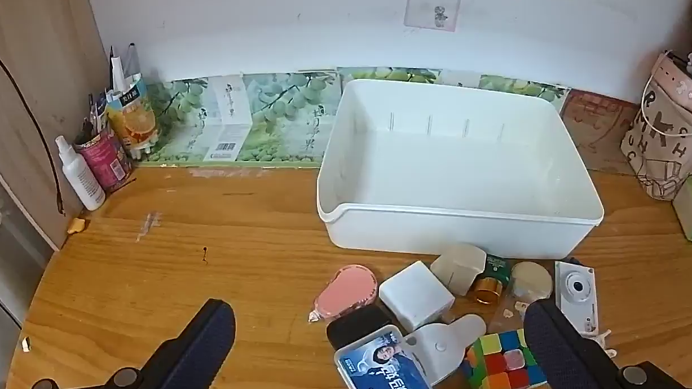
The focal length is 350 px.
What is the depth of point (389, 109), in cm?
51.1
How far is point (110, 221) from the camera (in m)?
0.407
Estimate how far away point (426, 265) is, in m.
0.377
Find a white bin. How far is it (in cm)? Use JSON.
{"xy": [423, 168], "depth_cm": 48.4}
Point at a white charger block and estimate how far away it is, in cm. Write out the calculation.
Location: (414, 292)
Opposite edges: (397, 273), (435, 319)
Span in pixels = sqrt((435 - 397)**2 + (319 - 273)**2) = 60 px
Real span ~ 5.8 cm
Depth = focal length * real span / span in pixels = 350 * 5.8 / 60 = 33.8 cm
